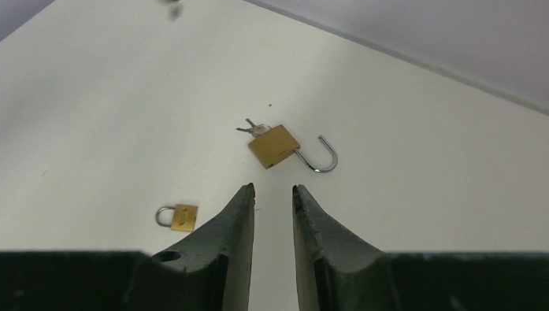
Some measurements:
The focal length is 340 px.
So how far away from us is point (458,219) in this picture? Tell me briefly.
Answer: The depth of point (458,219) is 49.8 cm.
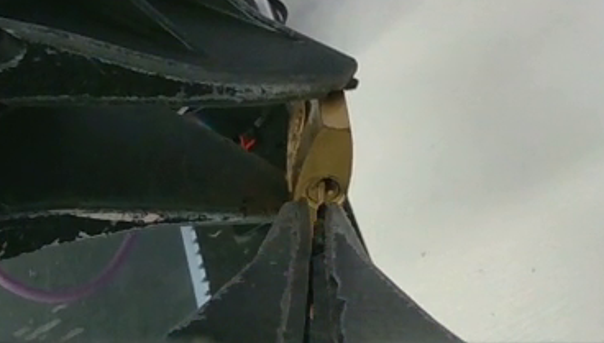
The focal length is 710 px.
So how far away from us is point (5,128) in this picture? Tell me briefly.
Answer: The depth of point (5,128) is 17.0 cm.
